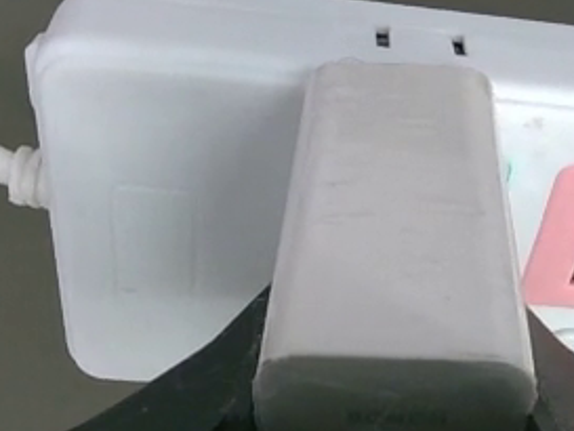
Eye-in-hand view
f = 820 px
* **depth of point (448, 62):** 5.1in.
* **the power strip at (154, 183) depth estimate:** 5.6in.
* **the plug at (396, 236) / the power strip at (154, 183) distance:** 2.2in.
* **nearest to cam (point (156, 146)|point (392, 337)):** Point (392, 337).
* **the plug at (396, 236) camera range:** 3.9in.
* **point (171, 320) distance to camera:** 6.3in.
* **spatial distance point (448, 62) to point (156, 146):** 2.0in.
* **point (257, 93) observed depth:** 5.1in.
